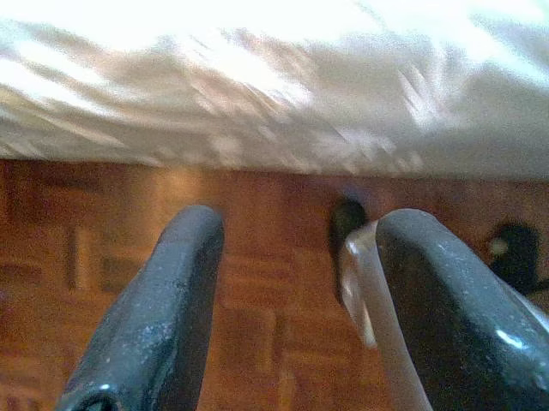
1. Estimate depth: pixel (248,86).
Roughly 24.1 centimetres.
2. how far apart pixel (293,338) and the wooden floor at (257,283)
Estimated: 13.6 centimetres.
3. Quick one: depth of the wooden floor at (257,283)?
Depth: 68.9 centimetres.
4. Compare the depth of pixel (437,108) and pixel (293,338); which is closer to the camera?
I'd say pixel (437,108).
5. Compute the depth of pixel (527,101) in camera coordinates.
Close to 23.4 centimetres.
6. Is pixel (179,111) nearer to the camera than pixel (90,288), or the other way round?
It's pixel (179,111).
7. Can you tell how far pixel (25,366) is from the camera?
Roughly 77.6 centimetres from the viewpoint.
8. Tell me how far it is between pixel (248,86) and pixel (437,108).
Around 13.5 centimetres.
